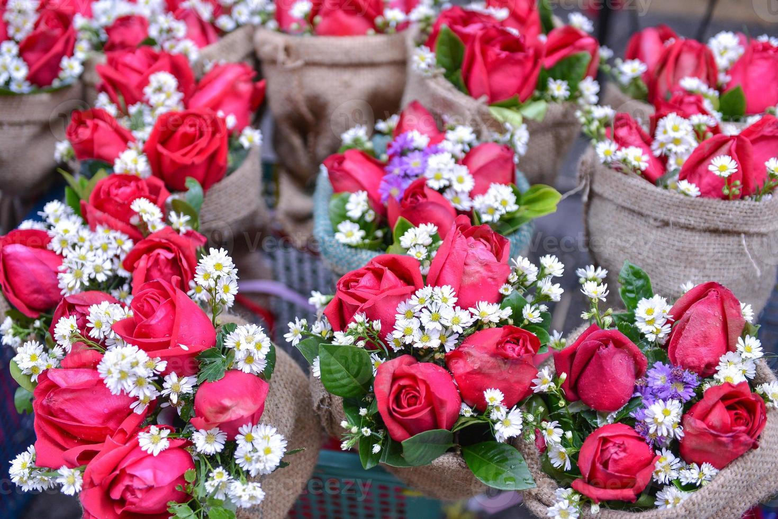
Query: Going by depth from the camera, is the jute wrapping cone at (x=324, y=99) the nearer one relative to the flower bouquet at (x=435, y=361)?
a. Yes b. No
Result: b
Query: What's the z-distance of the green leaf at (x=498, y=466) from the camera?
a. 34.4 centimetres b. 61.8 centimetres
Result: b
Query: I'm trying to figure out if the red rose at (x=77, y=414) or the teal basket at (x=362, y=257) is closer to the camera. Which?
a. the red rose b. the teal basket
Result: a
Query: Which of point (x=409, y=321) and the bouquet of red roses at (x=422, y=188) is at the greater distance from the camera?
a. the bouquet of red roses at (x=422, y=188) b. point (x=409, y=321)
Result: a
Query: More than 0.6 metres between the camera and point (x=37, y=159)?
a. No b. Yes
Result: b
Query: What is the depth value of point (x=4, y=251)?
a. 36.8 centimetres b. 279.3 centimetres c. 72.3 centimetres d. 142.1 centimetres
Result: c
